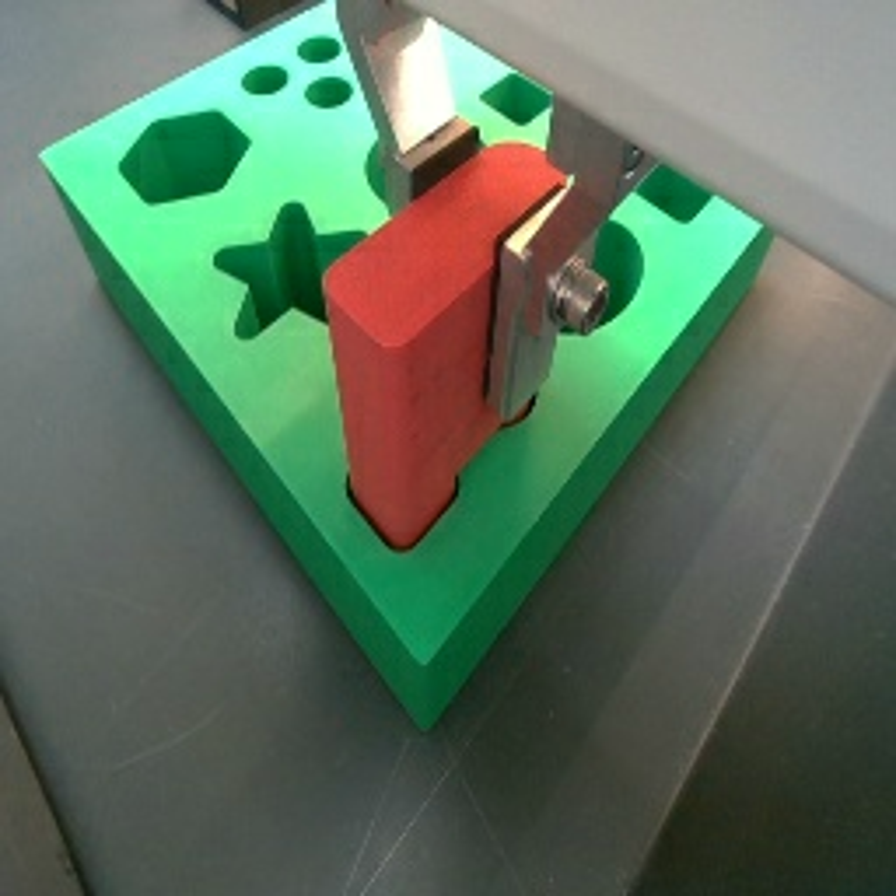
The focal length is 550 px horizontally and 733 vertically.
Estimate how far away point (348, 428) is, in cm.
13.7
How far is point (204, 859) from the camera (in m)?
0.16
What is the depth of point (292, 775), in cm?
16.7
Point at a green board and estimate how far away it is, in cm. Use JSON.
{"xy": [211, 208], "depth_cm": 21.4}
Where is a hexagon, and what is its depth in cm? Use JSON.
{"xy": [183, 155], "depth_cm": 25.8}
